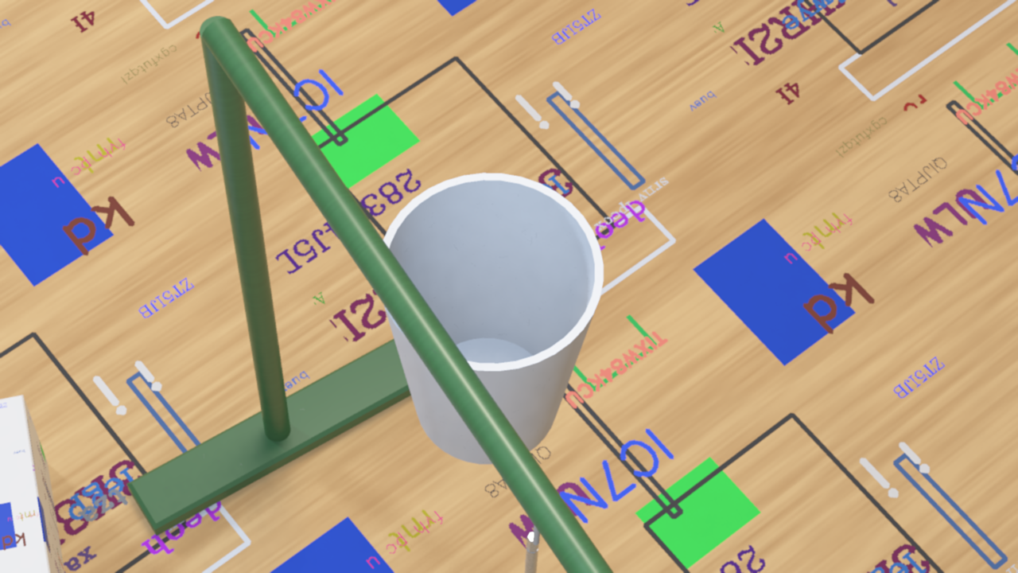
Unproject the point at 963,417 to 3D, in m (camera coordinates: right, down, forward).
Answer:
(0.240, 0.069, 1.261)

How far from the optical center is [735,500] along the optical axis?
4.053ft

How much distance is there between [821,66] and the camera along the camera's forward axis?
136.5cm

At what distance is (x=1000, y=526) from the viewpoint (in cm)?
123.1

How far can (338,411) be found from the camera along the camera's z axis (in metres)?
1.242

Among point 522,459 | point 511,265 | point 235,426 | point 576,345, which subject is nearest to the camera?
point 522,459

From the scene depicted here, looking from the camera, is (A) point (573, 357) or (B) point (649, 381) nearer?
(A) point (573, 357)

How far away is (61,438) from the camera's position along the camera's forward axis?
1.244 meters

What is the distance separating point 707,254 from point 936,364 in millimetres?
137

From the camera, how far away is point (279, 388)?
3.881 feet

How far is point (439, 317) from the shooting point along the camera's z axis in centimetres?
96.3

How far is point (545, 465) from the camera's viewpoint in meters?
1.243

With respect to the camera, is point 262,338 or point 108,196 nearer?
point 262,338

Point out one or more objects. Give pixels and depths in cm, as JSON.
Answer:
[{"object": "cup", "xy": [498, 298], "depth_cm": 96.4}]

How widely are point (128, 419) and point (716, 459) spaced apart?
30.8 centimetres

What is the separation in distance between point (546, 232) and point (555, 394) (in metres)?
0.062

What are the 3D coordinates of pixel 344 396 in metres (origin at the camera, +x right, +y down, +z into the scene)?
(-0.086, 0.057, 1.246)

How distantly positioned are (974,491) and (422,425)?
392 mm
